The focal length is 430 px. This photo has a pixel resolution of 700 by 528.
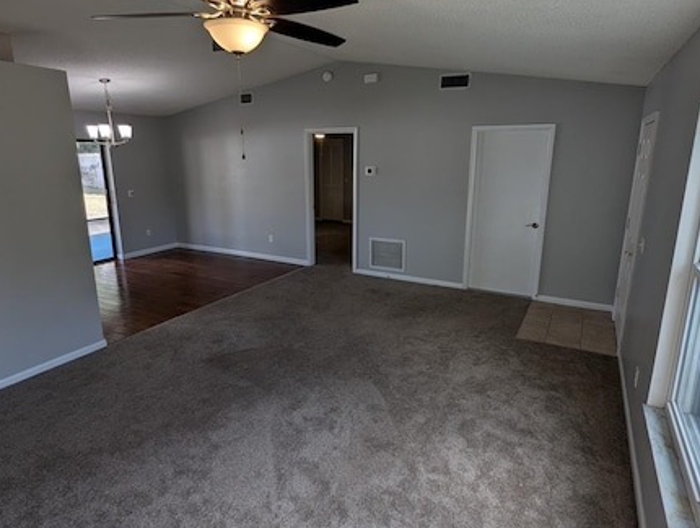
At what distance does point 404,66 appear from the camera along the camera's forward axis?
5.06 meters

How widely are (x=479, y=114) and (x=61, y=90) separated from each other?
4048 millimetres

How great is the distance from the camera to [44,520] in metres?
2.03

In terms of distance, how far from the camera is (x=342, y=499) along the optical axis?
219 cm

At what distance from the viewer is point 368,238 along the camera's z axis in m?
5.89

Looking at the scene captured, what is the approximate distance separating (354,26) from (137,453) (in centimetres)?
314

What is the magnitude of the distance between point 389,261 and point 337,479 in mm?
3765

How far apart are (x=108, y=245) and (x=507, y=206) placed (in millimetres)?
6510

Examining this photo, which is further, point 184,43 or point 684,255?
point 184,43

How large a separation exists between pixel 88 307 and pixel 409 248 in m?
3.67

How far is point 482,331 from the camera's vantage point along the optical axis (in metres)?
4.18

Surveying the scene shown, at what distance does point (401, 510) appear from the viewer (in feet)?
6.99

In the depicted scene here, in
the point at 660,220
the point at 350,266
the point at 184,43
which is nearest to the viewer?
the point at 660,220

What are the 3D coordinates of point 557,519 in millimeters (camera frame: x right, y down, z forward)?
(978, 1199, 2086)

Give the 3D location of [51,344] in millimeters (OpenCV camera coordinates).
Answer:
(-2440, 649, 3469)

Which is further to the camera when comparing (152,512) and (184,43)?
(184,43)

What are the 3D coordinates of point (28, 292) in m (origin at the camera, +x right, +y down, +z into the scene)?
(-2.48, 0.21, 3.26)

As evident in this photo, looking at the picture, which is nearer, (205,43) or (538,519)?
(538,519)

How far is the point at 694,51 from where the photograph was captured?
2.13m

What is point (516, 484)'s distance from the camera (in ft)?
7.52

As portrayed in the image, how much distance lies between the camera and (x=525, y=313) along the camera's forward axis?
15.1ft

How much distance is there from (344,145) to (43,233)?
24.1 ft

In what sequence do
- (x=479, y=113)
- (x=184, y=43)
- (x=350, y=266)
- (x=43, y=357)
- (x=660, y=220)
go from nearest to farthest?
(x=660, y=220), (x=43, y=357), (x=184, y=43), (x=479, y=113), (x=350, y=266)
